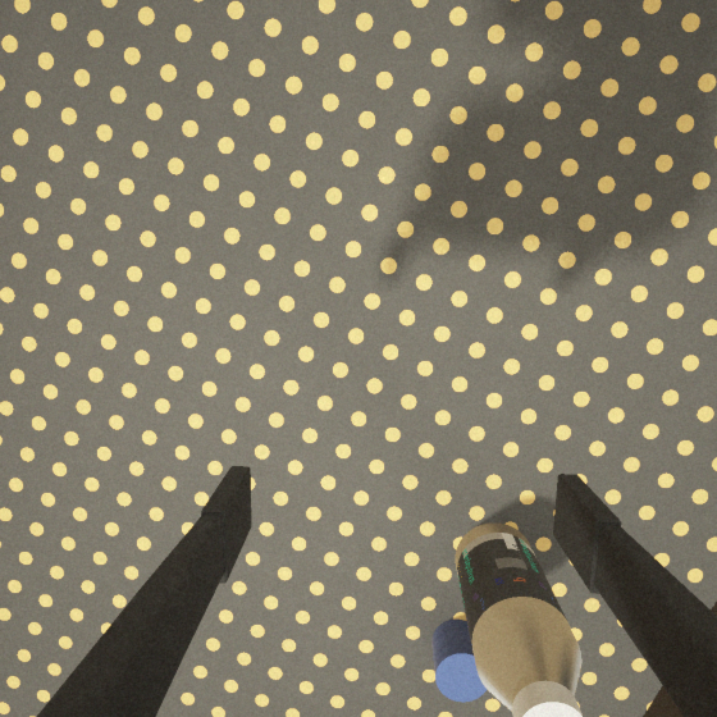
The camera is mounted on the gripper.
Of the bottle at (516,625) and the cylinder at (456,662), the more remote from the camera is the cylinder.
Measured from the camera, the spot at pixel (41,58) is 37 centimetres away.
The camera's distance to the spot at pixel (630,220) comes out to 36 centimetres.
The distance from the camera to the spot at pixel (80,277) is 39 centimetres.
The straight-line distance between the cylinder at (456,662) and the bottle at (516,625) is 11 centimetres.
